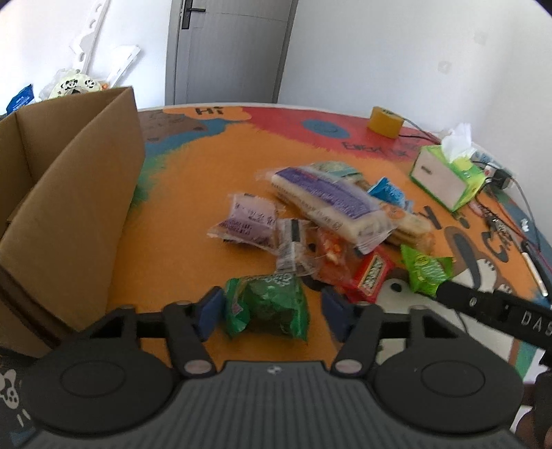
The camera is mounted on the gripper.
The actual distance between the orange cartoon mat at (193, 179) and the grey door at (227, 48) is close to 172.1 cm.
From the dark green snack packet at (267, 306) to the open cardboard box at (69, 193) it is 11.3 cm.
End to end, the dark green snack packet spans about 4.5 cm.
